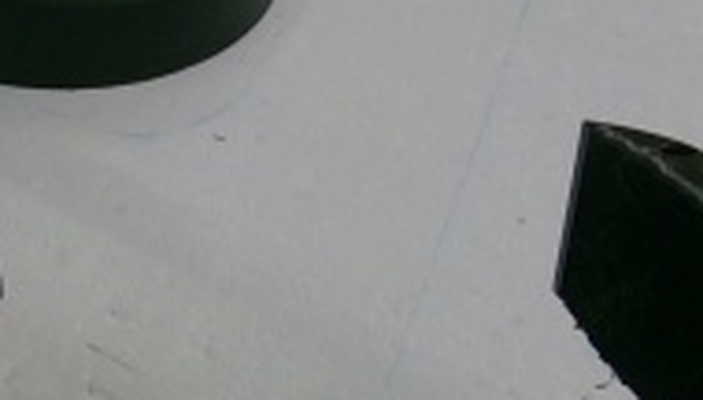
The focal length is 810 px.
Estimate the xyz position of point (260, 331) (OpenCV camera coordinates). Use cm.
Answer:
(-2.2, 3.1, 19.0)

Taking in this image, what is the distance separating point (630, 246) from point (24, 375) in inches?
5.05

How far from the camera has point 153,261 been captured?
197 mm

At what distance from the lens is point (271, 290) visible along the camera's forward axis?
0.199 metres

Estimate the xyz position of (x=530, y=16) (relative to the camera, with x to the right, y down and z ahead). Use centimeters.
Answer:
(6.3, -6.6, 30.6)

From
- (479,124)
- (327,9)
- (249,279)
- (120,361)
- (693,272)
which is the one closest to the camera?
(693,272)

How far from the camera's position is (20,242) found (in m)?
0.193

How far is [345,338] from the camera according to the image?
0.634 feet

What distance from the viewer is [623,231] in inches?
4.10

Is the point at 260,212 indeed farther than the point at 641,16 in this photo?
No

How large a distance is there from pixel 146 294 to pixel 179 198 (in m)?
0.033

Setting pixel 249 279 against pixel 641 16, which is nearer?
pixel 249 279

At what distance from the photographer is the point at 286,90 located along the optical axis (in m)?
0.252

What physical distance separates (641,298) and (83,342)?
0.124 metres

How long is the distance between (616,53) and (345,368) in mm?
169

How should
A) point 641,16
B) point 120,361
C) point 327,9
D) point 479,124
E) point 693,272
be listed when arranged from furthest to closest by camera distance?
point 641,16 → point 327,9 → point 479,124 → point 120,361 → point 693,272

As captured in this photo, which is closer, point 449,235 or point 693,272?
point 693,272

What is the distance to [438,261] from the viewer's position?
0.710 feet

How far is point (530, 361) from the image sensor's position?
0.656ft

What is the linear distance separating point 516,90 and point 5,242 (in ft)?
0.550

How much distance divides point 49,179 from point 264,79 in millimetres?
77

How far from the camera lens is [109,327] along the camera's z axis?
181mm

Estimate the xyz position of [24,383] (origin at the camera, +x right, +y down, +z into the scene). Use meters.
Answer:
(-0.072, 0.041, 0.168)
